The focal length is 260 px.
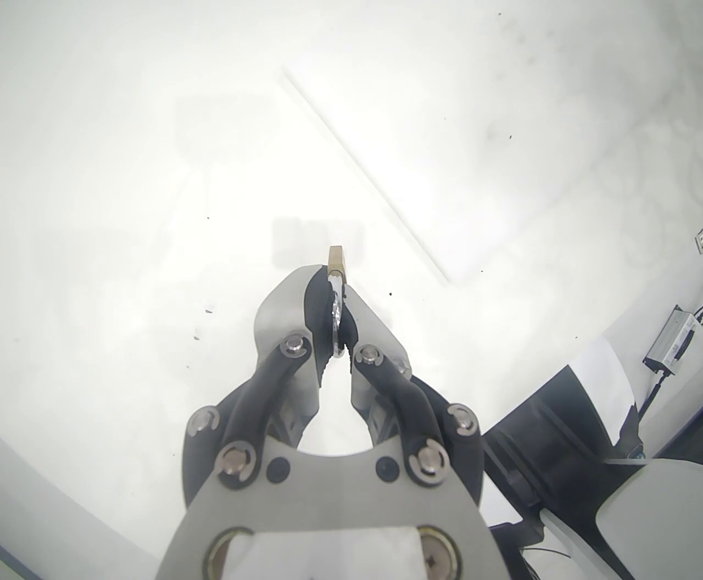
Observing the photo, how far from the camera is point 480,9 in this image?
0.172 m

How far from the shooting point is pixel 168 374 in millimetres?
207

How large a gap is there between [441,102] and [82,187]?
26.4 centimetres

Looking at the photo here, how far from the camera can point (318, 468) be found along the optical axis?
0.060 m

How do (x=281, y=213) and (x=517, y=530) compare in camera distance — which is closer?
(x=281, y=213)

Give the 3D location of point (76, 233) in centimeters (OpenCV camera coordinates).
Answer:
(-19.3, -4.1, 18.0)

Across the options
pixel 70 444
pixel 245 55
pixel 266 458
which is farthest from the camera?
pixel 70 444

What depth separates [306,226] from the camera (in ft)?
0.638

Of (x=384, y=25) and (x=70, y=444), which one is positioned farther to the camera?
(x=70, y=444)

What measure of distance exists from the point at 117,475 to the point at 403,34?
0.427 meters

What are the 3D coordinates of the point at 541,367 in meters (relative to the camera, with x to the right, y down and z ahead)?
(0.194, 0.075, 0.246)

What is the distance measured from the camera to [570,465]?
584mm

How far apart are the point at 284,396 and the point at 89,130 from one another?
0.756 ft

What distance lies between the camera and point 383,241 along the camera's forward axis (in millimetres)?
202

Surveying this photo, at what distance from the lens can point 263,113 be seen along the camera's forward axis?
17.6 centimetres

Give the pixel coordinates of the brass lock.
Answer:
(335,258)

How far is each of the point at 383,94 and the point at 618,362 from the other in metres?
0.897

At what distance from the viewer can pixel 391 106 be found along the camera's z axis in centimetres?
18.2
